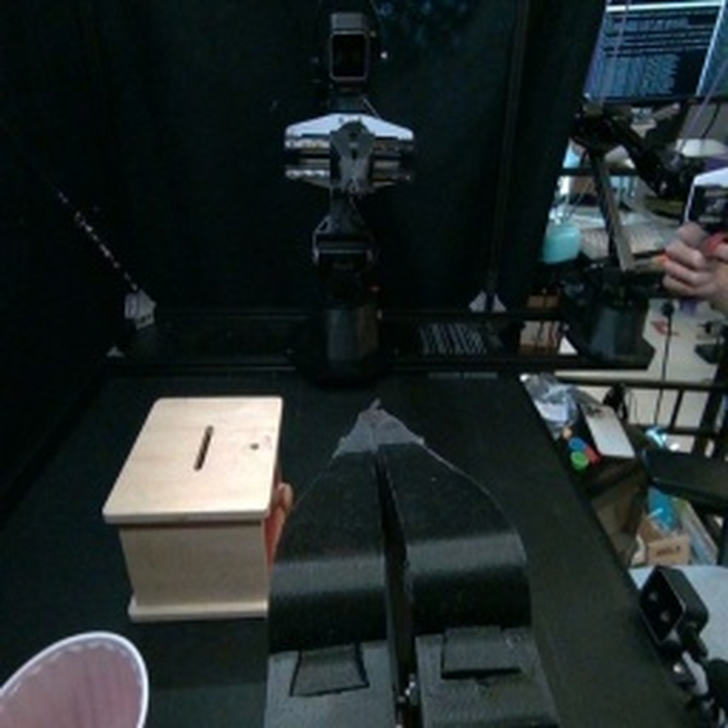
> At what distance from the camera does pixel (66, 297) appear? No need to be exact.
74 cm
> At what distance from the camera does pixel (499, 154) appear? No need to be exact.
92 cm
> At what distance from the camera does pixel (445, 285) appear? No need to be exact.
102 cm
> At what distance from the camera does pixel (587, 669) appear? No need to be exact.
45 cm
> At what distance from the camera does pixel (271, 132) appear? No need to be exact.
92 cm
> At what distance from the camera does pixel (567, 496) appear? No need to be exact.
62 cm
